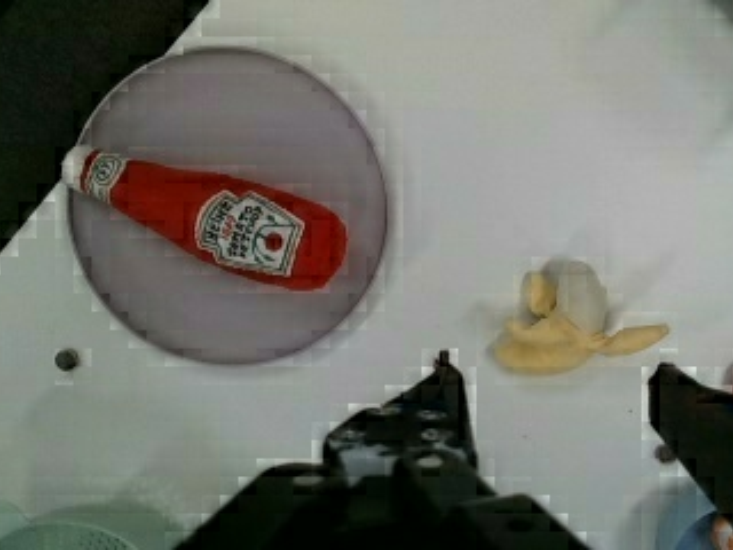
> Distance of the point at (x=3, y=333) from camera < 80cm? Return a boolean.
True
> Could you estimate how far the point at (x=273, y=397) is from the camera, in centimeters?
56.6cm
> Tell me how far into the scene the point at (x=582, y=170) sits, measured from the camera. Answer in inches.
21.7in
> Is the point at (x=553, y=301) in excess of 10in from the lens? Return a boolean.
True
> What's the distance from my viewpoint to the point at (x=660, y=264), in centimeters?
54.8cm
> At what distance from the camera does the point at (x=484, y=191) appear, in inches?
21.9in
